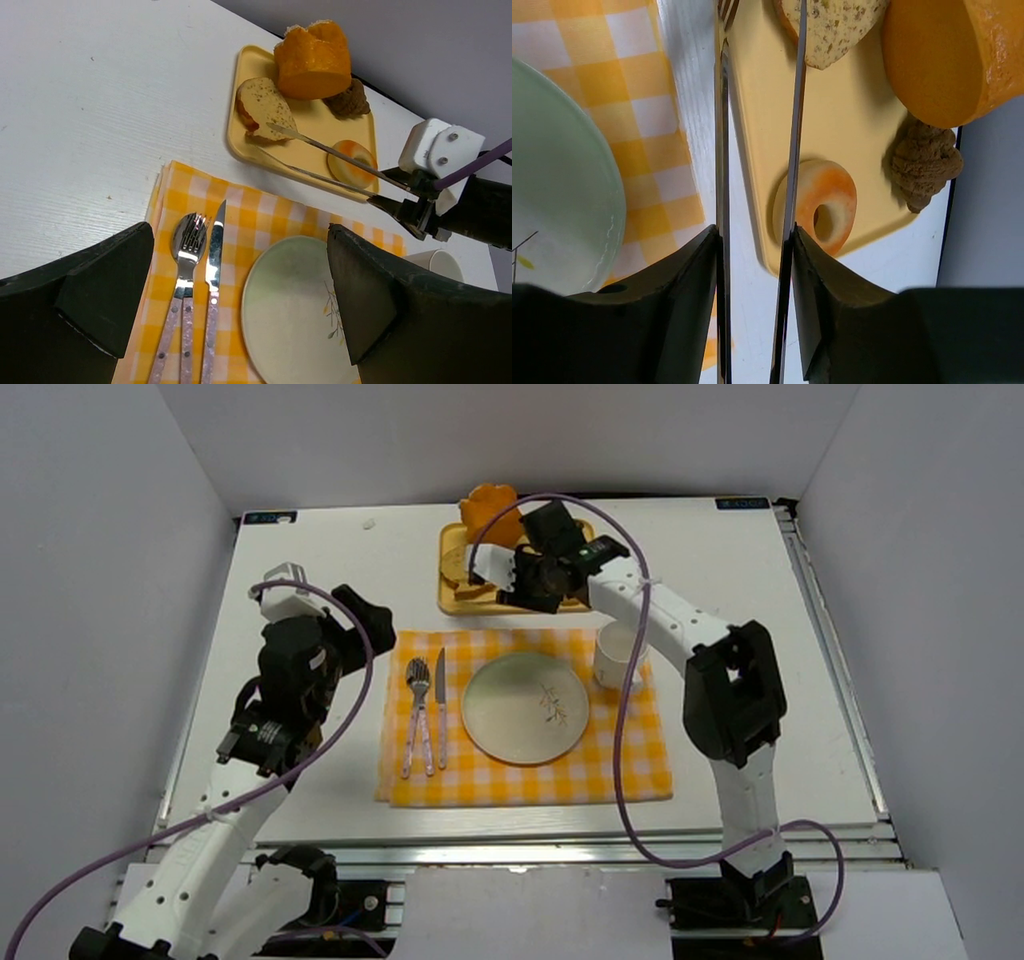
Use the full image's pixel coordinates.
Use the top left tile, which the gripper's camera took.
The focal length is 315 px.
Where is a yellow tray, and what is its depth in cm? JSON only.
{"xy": [240, 144], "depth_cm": 46.7}
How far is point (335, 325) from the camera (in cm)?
43.8
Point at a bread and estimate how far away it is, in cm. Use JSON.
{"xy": [265, 106], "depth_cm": 48.3}
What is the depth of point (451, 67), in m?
0.64
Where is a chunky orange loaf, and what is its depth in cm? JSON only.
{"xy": [314, 58], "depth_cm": 45.0}
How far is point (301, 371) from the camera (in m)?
0.39
